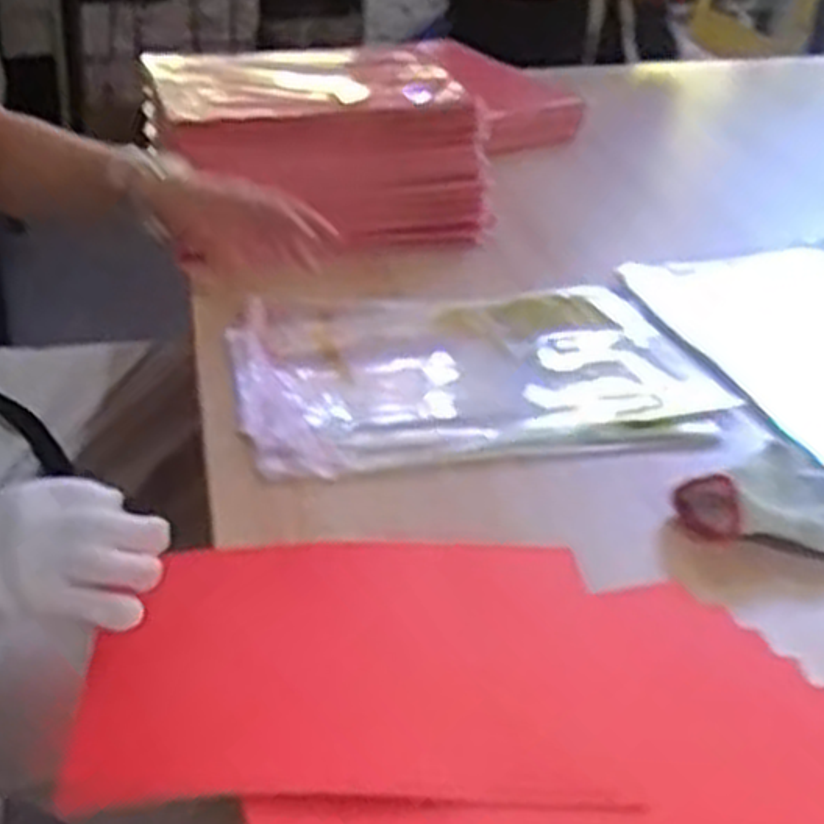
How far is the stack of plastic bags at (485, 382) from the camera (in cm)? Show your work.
Edge pixels: (236, 414), (734, 394)
Real span ≈ 39.7 cm
Apparent span = √((734 - 236)² + (414 - 394)²) = 498 px
Focal length ≈ 1200 px
Distance = focal length · real span / apparent span = 1200 · 39.7 / 498 = 95.7 cm
